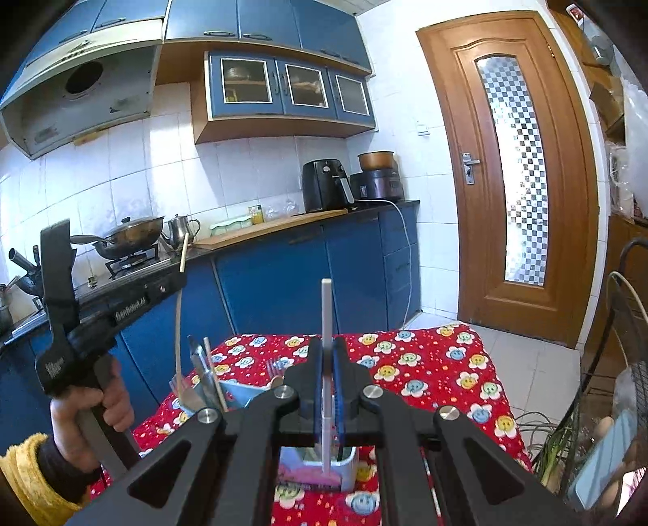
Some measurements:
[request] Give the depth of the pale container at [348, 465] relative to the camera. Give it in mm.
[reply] Approx. 186mm
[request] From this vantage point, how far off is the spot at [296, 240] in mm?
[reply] Approx. 931mm
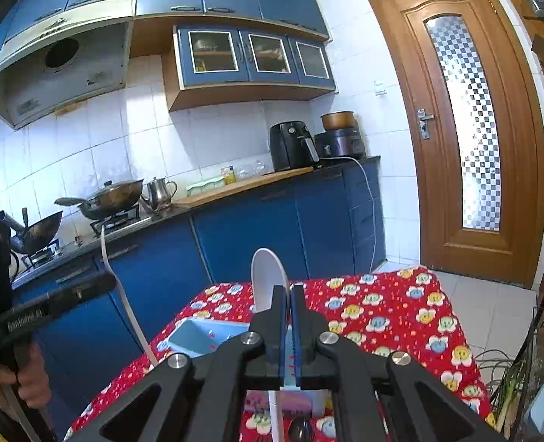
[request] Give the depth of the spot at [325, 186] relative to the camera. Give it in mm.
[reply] Approx. 1174mm
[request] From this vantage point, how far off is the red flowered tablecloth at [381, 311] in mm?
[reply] Approx. 359mm
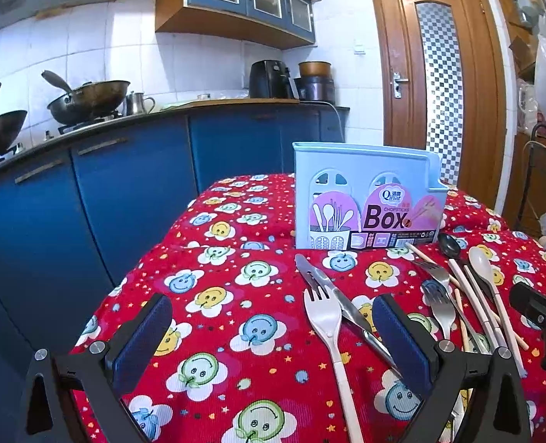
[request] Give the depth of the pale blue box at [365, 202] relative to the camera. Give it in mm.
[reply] Approx. 229mm
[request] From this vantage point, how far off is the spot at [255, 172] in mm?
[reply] Approx. 974mm
